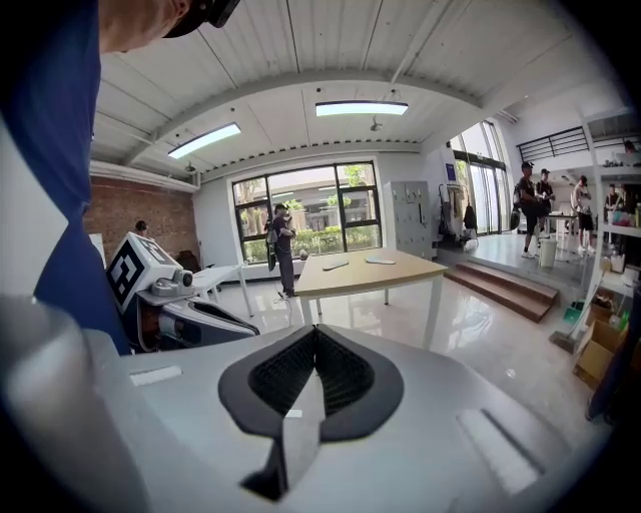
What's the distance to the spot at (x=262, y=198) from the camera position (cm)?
342.4
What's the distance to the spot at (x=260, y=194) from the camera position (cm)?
341.2
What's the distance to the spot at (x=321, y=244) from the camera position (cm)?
366.0
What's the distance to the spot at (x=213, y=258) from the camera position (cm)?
336.0
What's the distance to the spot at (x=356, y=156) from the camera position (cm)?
300.2
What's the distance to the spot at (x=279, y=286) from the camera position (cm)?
304.2
